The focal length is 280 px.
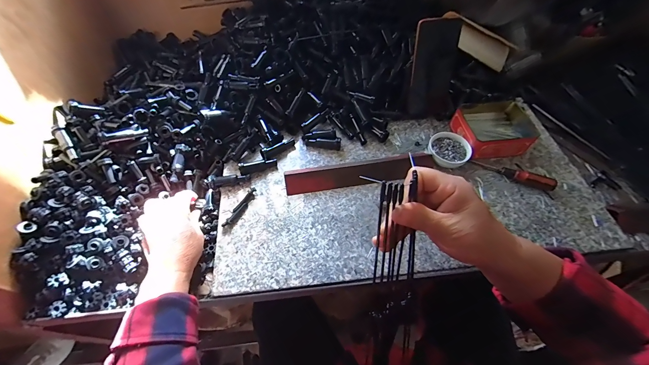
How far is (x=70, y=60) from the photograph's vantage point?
1.657 feet

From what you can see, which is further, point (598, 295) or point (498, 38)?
point (498, 38)

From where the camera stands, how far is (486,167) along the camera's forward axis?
1.682 feet

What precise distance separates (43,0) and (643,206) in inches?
43.28

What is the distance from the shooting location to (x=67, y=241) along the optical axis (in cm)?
38.0

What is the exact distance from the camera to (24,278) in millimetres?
371

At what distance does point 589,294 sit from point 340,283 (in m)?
0.27

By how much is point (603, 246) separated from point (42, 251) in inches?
31.93

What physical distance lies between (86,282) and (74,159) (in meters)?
0.18

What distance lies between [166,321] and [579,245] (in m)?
0.59

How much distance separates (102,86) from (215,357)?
936 mm

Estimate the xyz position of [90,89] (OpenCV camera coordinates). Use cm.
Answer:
(-45.8, -18.2, 54.2)

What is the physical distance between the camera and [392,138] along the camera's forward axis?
0.55 m

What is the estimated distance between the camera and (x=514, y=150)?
50.9 centimetres

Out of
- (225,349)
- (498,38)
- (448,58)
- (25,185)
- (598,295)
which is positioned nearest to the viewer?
(598,295)

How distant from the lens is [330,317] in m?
0.93

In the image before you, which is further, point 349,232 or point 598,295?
point 349,232

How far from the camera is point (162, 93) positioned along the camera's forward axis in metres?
0.52

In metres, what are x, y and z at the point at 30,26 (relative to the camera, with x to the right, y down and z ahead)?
(-0.456, -0.242, 0.429)

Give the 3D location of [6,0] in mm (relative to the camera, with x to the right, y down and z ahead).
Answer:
(-455, -260, 395)

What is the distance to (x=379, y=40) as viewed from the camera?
569 mm

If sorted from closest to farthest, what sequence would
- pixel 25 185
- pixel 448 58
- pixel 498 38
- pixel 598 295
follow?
pixel 598 295 → pixel 25 185 → pixel 448 58 → pixel 498 38

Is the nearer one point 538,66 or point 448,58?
point 448,58
